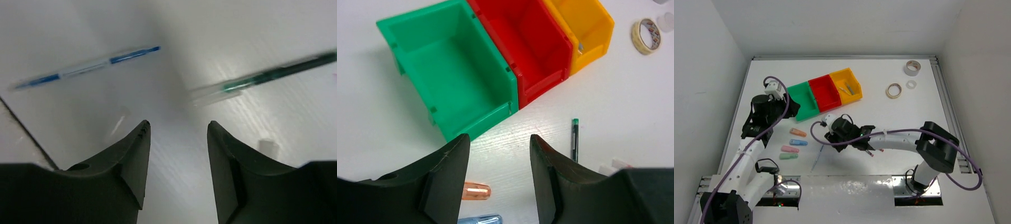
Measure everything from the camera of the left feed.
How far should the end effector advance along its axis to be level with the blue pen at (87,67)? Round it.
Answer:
Roughly 7 centimeters.
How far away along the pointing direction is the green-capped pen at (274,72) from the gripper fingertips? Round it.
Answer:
6 centimeters from the fingertips.
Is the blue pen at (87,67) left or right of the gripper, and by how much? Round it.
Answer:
Around 8 centimeters left.
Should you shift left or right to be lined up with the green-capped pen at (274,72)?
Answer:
Right!
